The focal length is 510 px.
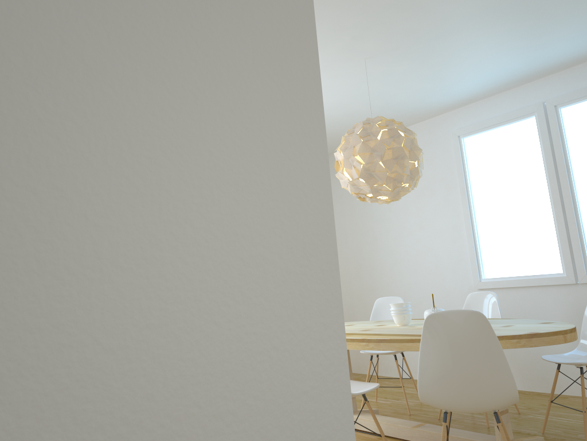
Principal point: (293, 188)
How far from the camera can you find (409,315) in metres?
3.57

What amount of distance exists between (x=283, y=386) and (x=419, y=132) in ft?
17.7

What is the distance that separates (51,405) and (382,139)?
3.27 metres

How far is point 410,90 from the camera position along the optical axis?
457 centimetres

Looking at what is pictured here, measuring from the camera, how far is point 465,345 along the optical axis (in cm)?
222

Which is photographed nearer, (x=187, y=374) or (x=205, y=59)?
(x=187, y=374)

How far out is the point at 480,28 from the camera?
3.51 metres

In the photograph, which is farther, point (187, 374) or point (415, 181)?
point (415, 181)

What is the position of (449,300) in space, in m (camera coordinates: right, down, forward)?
(1.57, 1.12, 5.12)

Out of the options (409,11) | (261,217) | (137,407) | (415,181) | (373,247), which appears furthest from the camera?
(373,247)

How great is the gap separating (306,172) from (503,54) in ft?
13.3

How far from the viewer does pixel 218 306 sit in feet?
1.12

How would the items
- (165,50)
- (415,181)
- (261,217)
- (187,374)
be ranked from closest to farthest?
(187,374)
(165,50)
(261,217)
(415,181)

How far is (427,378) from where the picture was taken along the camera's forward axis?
7.57 ft

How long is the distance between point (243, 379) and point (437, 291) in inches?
205

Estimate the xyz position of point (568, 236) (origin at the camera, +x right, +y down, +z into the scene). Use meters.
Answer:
(2.32, 0.41, 4.27)

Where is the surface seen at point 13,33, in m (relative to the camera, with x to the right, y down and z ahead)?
(-0.16, -0.09, 0.29)

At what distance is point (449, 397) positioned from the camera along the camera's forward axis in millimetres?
2273

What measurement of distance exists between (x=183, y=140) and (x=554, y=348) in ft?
15.7

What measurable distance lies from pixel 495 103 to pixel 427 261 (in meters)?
1.74

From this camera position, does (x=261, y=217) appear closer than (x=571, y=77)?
Yes

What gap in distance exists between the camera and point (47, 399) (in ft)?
0.87

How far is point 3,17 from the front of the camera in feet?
0.95
